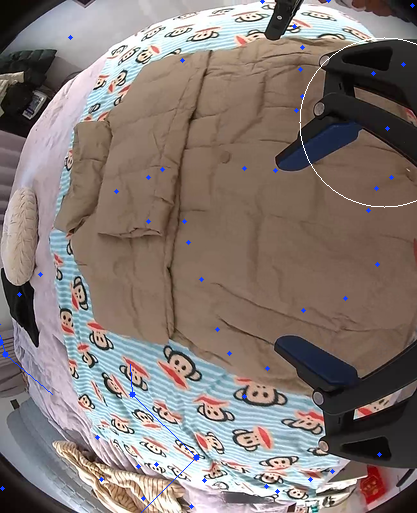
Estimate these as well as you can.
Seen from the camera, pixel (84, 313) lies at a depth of 0.380 m.
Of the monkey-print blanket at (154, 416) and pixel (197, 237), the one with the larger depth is the monkey-print blanket at (154, 416).
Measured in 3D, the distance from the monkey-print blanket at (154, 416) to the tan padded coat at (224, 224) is 0.462 m.
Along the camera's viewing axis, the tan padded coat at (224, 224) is 0.234 m out.
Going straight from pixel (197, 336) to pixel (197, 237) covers 0.138 m.
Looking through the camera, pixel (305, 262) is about 0.197 m away.
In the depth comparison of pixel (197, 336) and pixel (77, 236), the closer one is pixel (197, 336).
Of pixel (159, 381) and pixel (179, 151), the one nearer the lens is pixel (179, 151).
